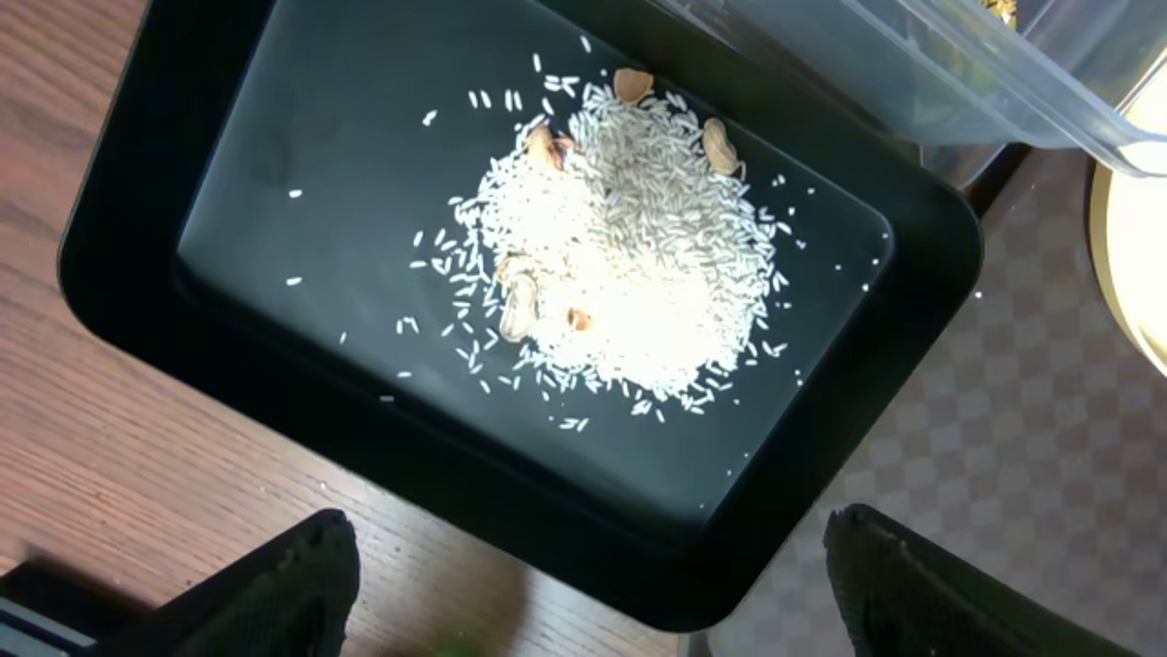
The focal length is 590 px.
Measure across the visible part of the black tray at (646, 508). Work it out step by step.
Actual span ≈ 27.2 cm
Edge pixels: (138, 45), (866, 427)
Apparent span = √((866 − 138)² + (427 − 45)²) = 822 px
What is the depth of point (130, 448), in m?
0.26
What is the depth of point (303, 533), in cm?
8.1
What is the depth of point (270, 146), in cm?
22.6
